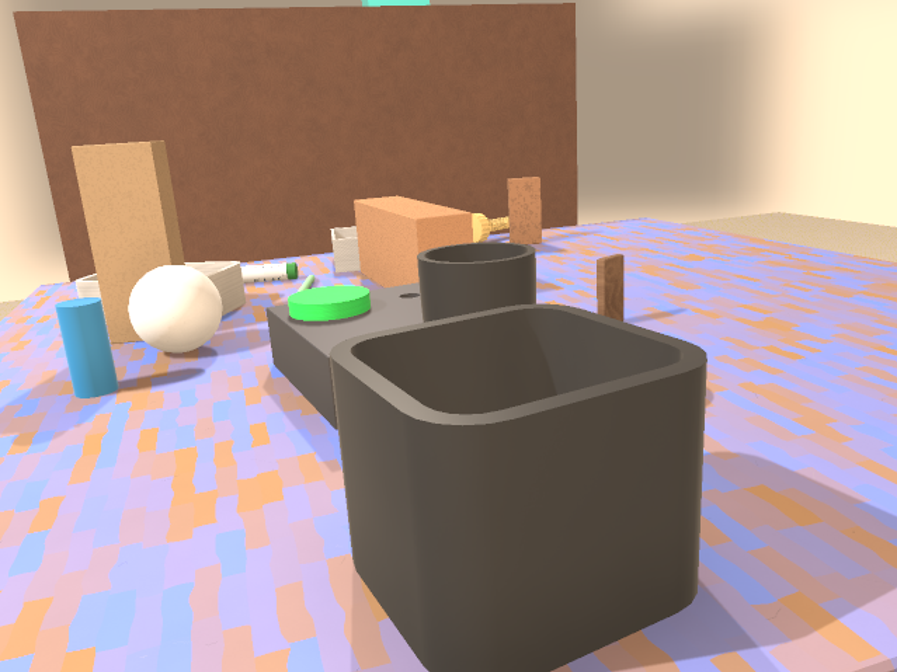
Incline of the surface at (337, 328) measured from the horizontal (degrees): 0
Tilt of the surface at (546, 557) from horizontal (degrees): 90
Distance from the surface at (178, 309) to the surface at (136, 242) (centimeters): 9.1
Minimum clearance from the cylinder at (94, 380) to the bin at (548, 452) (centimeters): 26.9
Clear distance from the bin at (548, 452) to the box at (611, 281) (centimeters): 25.0
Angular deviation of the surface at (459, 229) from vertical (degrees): 0
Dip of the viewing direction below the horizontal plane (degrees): 16
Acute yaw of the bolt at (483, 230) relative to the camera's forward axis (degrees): 51
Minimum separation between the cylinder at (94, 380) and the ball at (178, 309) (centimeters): 4.1
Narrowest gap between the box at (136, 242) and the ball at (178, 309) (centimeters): 0.6
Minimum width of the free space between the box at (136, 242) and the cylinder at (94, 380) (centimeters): 10.5
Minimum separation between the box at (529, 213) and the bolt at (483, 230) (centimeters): 3.2
